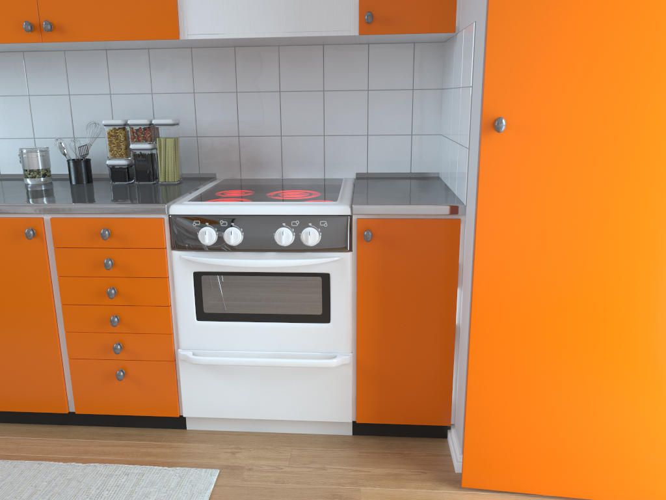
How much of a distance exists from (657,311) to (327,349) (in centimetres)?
101

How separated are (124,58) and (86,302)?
1093 mm

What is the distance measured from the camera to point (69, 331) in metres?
2.07

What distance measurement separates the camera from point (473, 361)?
1.70 m

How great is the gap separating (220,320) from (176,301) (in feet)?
0.54

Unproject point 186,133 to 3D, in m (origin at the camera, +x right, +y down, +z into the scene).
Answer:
(-0.57, -0.48, 2.53)

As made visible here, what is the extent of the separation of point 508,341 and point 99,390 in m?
1.45

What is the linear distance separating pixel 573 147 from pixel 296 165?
127 cm

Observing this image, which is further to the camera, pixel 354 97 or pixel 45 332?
pixel 354 97

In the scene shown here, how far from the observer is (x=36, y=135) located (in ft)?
8.50

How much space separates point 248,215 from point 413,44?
1054 millimetres

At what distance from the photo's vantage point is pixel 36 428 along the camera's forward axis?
7.18ft

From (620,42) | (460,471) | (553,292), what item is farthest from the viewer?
(460,471)

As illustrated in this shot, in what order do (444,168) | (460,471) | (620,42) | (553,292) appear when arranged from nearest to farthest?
1. (620,42)
2. (553,292)
3. (460,471)
4. (444,168)

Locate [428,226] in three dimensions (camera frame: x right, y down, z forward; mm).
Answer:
(365, -54, 1867)

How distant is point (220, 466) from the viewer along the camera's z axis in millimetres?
1946

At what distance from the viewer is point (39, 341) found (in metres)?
2.09

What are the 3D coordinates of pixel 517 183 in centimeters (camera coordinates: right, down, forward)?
(54, -16, 155)

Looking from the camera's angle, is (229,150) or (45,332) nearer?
(45,332)

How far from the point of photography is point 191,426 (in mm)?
2162

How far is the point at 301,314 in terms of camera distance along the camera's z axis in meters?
1.98

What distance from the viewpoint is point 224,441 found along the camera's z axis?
2.09 metres
